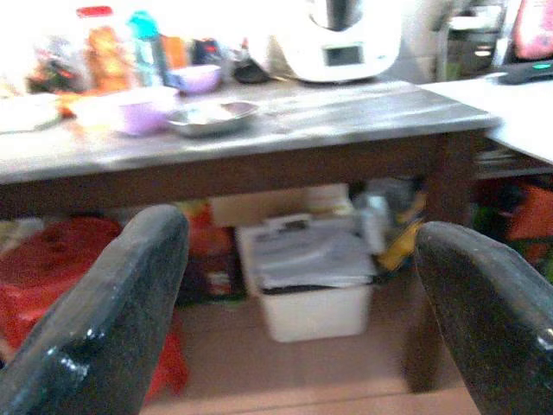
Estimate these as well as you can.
- How much distance separates the camera from the spot at (110, 317), in centimeters? Just the number.
= 5.8
- Need the farther of the spot at (365, 246) and the spot at (78, 151) from the camera.
= spot at (365, 246)
- Measure how far the spot at (136, 272) and the spot at (365, 246) are from each other. In centimeters, please. Just the number.
= 102.5
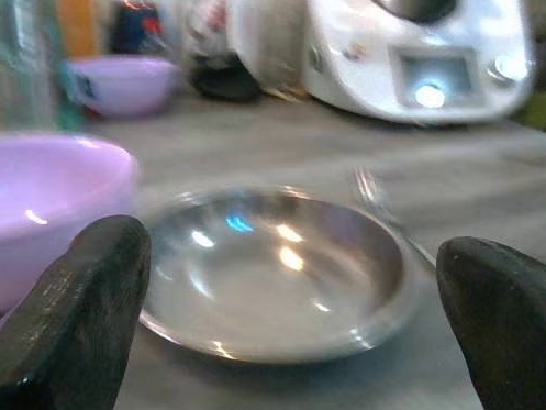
- How much distance separates the camera from the spot at (479, 362), in centimeters? Just the number.
= 8.3
- Need the farther of the spot at (280, 62) and the spot at (281, 269) from the camera.
= spot at (280, 62)
- Measure how far the spot at (304, 234) and the spot at (426, 141) are from each other. In centimeters, please. Just the number.
= 31.0
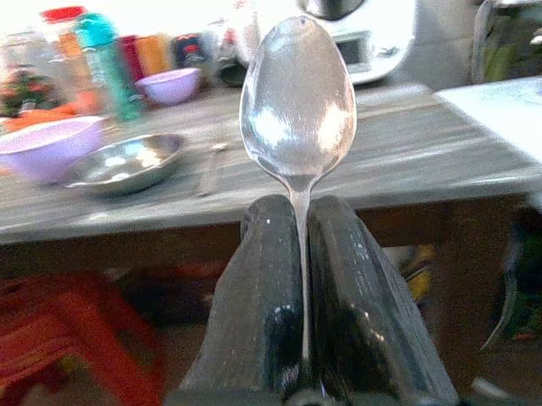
- How much distance separates the camera from the spot at (298, 211), in centimeters? Just the number.
= 10.7
- Need the farther of the spot at (157, 89) and the spot at (400, 199) from the camera.
= spot at (157, 89)
- Measure how far the spot at (298, 211) and the spot at (350, 129) are from each other. In centimeters, please. Just the number.
= 3.5
